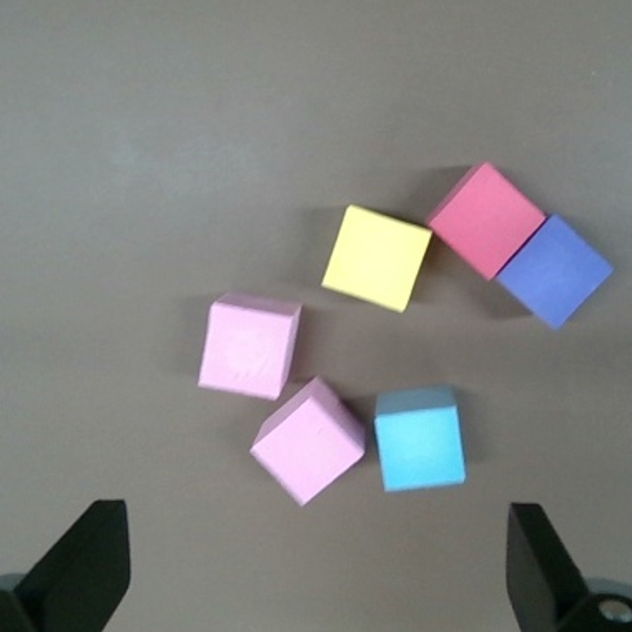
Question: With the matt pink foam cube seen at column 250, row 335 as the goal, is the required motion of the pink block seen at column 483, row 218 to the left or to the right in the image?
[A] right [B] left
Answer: [B] left

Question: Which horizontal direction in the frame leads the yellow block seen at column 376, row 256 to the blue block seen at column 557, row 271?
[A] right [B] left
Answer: [A] right

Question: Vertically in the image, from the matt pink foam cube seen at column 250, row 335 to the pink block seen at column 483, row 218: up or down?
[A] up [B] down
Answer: [A] up

